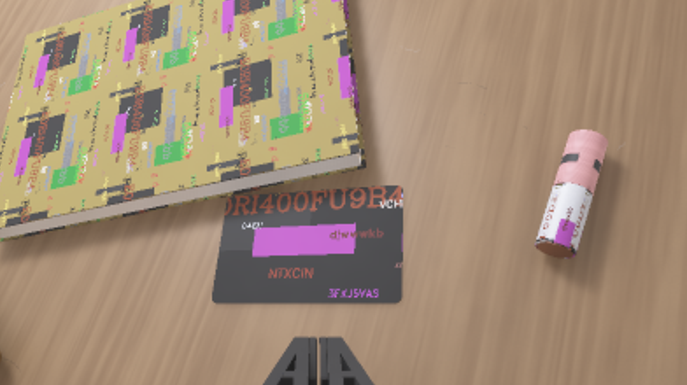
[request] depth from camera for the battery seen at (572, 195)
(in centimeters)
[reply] 22.7
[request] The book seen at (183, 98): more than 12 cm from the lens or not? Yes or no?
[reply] yes
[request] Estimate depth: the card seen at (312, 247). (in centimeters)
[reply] 25.9
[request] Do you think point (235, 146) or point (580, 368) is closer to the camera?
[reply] point (580, 368)
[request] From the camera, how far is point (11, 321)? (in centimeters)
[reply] 28.3
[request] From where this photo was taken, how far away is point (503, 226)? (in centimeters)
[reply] 24.3
